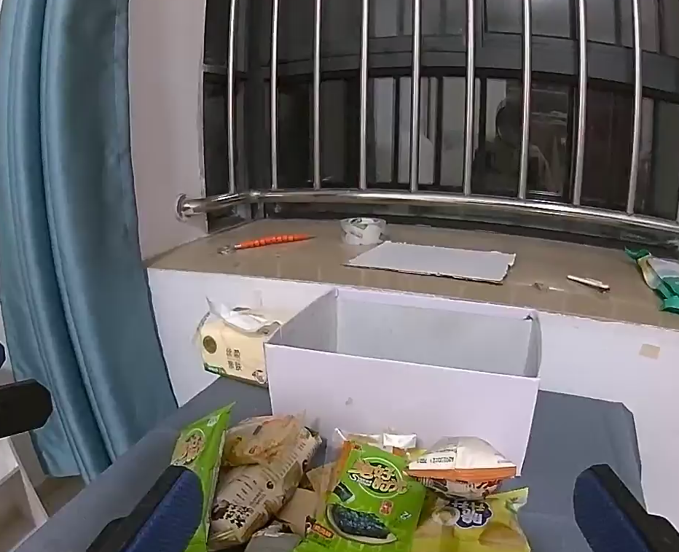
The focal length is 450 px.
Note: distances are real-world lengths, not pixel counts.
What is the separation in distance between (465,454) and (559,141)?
2.811 feet

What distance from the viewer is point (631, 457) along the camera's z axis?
0.409 m

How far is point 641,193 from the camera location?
0.882 m

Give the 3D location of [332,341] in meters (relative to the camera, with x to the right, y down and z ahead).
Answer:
(-0.010, 0.095, 0.647)

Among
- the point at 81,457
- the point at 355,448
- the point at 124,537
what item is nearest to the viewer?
the point at 124,537

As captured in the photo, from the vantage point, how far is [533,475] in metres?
0.400

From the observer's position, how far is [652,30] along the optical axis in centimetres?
76.1

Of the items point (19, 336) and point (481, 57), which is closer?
point (19, 336)

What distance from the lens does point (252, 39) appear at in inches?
43.98

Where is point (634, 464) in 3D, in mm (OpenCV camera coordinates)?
(336, 207, 397)

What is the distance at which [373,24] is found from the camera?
995 millimetres

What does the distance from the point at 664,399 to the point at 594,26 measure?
0.837 m

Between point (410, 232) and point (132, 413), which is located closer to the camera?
point (132, 413)

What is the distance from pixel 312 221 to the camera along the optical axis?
48.08 inches

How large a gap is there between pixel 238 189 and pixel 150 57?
441mm

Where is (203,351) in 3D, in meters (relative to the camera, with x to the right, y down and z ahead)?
(-0.202, 0.106, 0.635)

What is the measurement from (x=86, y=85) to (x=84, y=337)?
43.8 centimetres

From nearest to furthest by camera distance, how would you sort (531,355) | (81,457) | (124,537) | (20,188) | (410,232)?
1. (124,537)
2. (531,355)
3. (20,188)
4. (81,457)
5. (410,232)

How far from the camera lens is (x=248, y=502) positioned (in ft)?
1.104

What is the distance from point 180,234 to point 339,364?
2.308 ft

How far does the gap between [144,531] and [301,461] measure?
347 mm

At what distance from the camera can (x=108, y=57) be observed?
0.654m

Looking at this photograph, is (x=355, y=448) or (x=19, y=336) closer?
(x=355, y=448)
